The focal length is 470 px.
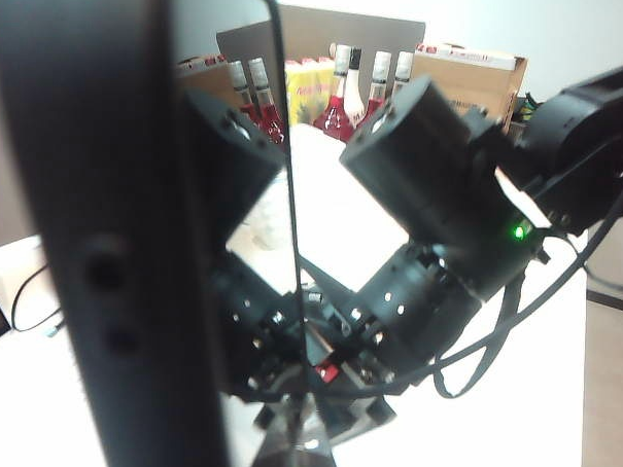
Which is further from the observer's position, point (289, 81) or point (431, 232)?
point (289, 81)

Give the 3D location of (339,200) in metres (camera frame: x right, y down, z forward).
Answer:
(0.047, -0.056, 0.779)

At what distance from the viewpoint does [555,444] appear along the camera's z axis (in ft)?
1.422

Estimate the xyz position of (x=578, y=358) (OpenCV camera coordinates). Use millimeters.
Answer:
(320, 150, 555)

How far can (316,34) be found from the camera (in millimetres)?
1070

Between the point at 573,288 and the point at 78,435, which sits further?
the point at 573,288

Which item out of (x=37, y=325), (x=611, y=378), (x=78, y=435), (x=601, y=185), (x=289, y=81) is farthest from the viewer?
(x=611, y=378)

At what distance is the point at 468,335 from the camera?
22.54 inches

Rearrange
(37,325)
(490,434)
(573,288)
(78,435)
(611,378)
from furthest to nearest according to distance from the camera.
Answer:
1. (611,378)
2. (573,288)
3. (37,325)
4. (490,434)
5. (78,435)

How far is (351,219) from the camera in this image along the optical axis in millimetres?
781

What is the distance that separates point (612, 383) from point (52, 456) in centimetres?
178.9

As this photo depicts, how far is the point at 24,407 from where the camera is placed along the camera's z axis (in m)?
0.410

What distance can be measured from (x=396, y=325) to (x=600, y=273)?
216.8cm

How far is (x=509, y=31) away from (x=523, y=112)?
54.6 cm

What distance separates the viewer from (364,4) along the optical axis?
1932 mm

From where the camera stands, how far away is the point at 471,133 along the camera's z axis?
0.214 m

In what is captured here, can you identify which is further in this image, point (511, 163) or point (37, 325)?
point (37, 325)

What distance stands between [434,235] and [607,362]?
1861mm

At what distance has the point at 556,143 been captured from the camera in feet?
0.704

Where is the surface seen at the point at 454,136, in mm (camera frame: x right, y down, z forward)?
(65, -44, 210)

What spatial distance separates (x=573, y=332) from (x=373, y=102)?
0.552 meters

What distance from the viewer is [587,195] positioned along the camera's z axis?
21.2 cm

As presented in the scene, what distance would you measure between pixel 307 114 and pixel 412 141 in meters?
0.842
